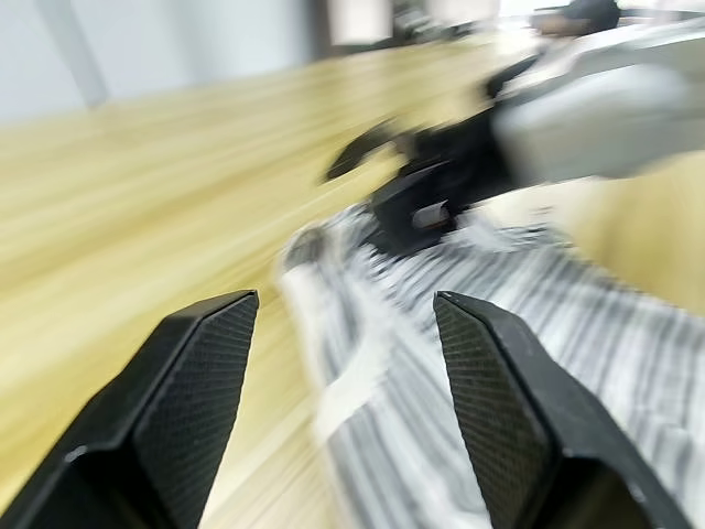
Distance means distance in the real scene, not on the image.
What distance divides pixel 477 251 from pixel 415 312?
0.270ft

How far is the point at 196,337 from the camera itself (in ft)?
0.221

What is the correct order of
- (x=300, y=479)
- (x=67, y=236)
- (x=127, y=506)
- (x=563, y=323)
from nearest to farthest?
(x=127, y=506)
(x=300, y=479)
(x=563, y=323)
(x=67, y=236)

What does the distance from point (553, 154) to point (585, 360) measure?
0.378 ft

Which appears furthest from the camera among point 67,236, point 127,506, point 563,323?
point 67,236

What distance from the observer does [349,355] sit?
7.73 inches

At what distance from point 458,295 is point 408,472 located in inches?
3.90

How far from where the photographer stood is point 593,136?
172mm

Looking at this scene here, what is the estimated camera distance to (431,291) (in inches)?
9.13

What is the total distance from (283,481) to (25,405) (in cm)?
14.7

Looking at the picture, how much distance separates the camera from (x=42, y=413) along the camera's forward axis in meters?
0.169

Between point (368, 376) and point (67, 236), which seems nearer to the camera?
point (368, 376)

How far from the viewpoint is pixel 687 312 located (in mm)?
204

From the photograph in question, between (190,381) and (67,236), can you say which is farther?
(67,236)

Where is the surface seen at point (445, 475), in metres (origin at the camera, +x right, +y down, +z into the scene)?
(0.040, 0.085, 0.147)

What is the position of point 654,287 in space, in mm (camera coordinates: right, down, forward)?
(213, 3, 236)

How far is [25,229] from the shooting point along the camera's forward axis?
31.2cm

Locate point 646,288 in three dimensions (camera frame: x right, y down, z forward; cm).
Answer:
(20.6, 0.4, 23.5)

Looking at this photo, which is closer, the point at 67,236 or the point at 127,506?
the point at 127,506

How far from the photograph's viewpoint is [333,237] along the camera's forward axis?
0.281 m

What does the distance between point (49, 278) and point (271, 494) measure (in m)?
0.246

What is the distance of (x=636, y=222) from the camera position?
0.299m

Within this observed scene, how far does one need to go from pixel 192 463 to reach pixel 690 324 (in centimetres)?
26.6
